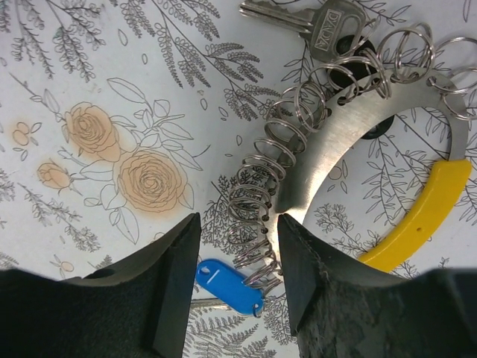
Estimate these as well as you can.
lens-to-blue-tagged key distance (mm) = 181
the blue-tagged key left-right offset relative to the gripper (mm; positive means right) = -13
